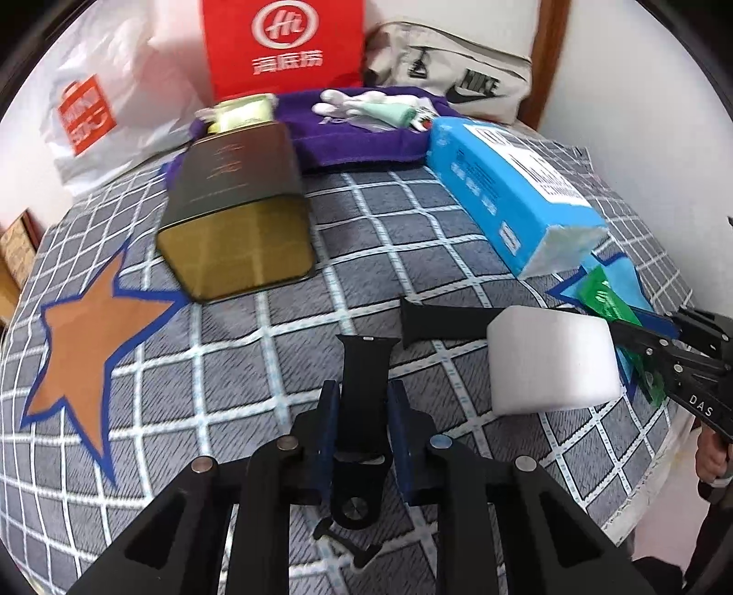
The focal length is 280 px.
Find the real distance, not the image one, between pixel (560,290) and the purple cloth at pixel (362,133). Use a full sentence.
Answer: Measured in 3D, the distance from pixel (560,290) to the purple cloth at pixel (362,133) is 20.5 cm.
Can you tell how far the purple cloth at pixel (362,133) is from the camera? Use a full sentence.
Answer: The distance between the lens and the purple cloth at pixel (362,133) is 20.5 cm.
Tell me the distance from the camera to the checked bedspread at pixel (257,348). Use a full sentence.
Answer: From the viewpoint of this photo, the checked bedspread at pixel (257,348) is 13.8 cm away.
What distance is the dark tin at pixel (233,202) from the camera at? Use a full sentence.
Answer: The camera is separated from the dark tin at pixel (233,202) by 10.8 cm.
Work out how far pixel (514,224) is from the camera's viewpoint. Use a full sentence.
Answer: The depth of pixel (514,224) is 15.8 cm.
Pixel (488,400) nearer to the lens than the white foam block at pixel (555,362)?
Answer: no
